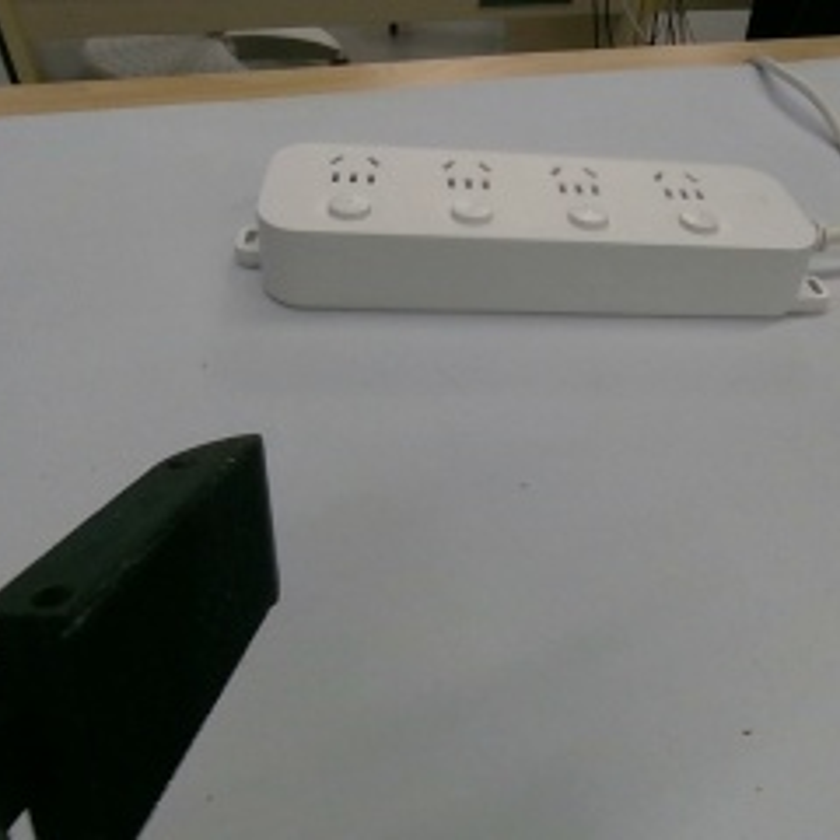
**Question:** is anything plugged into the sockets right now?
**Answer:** no, all the sockets are empty.

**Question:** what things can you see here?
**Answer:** power strip, cable, table, dark gripper finger

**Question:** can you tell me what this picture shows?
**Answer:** a white power strip lies on a pale tabletop with a wooden edge, with a dark gripper finger reaching in from the lower left.

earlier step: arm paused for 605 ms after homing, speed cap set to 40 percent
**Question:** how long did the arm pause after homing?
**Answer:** 605 ms

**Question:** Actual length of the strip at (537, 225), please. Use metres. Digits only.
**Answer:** 0.197

